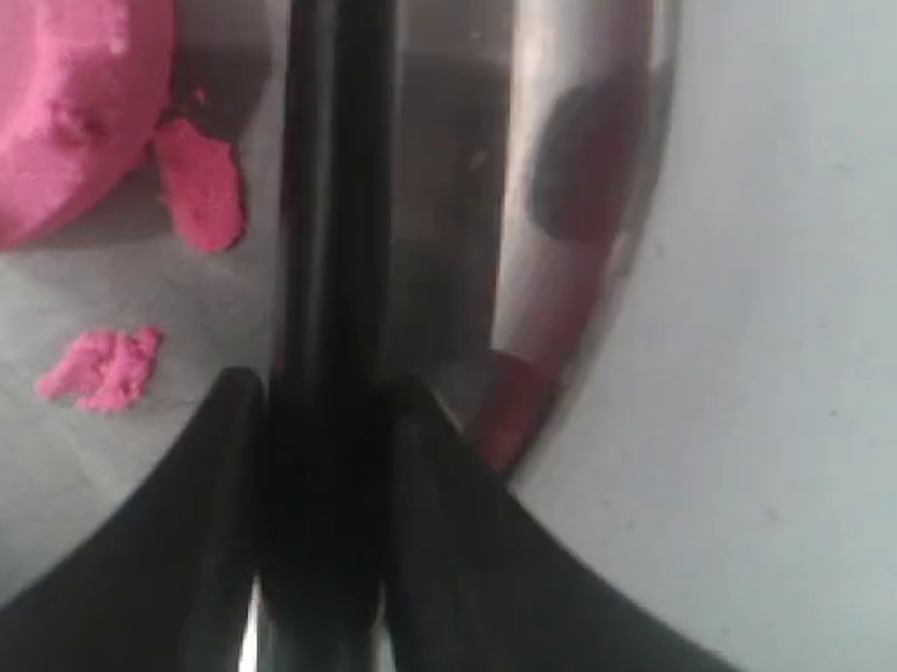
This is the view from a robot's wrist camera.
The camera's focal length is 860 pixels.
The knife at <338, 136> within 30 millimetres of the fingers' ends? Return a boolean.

False

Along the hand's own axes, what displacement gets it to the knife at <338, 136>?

Right 1 millimetre, then up 47 millimetres, then forward 6 millimetres

